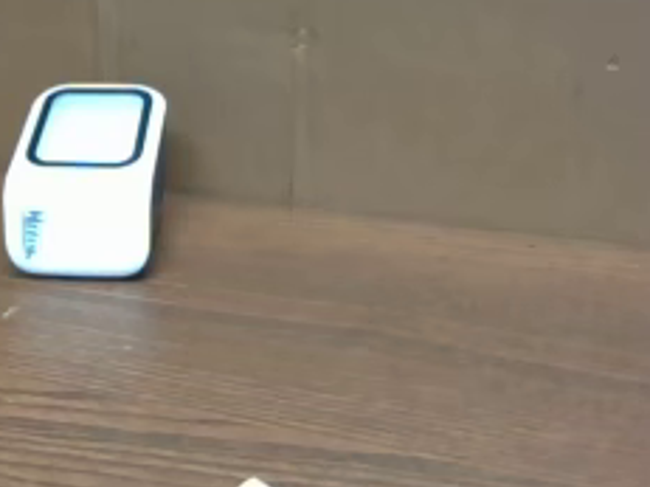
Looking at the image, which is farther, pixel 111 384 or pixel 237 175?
pixel 237 175

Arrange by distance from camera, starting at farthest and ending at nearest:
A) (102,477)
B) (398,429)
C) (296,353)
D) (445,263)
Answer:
(445,263)
(296,353)
(398,429)
(102,477)

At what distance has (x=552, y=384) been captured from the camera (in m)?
0.470

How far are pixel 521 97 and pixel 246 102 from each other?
18.1cm

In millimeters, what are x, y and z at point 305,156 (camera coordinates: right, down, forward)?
(-16, -61, 643)

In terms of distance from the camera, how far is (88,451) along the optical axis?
1.299 ft

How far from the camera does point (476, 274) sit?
57.2cm

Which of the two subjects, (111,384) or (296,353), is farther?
(296,353)

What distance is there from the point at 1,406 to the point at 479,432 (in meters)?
0.223

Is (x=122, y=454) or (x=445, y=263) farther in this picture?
(x=445, y=263)

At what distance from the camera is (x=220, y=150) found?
657 millimetres

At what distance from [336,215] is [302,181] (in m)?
0.034

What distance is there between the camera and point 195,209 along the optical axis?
64.3 cm

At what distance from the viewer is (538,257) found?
60.0 centimetres

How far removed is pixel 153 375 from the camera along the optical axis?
0.455 m

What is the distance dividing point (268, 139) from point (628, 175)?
0.232 m

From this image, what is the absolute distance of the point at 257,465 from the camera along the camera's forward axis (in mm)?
397

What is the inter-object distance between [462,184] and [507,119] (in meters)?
0.053

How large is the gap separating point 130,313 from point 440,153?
9.39 inches

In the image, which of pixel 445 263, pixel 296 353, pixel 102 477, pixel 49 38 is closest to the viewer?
pixel 102 477

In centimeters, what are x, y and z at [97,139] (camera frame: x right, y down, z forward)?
(-14.2, -6.4, 55.2)

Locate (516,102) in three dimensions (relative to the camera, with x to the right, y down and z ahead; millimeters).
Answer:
(117, -88, 596)

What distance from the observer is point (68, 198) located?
519 mm
